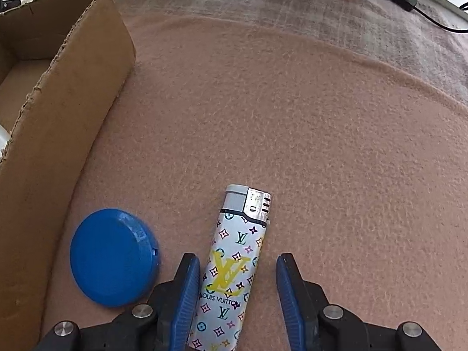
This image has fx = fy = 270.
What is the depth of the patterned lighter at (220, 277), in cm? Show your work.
True span ≈ 2.2 cm
Edge pixels: (203, 274), (251, 284)
Span in the image = √((251 − 203)² + (284 − 274)²) = 49 px
Depth = focal length × true span / span in the image = 270 × 2.2 / 49 = 12.1 cm
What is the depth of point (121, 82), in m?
0.151
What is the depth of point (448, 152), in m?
0.139
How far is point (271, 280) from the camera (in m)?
0.125
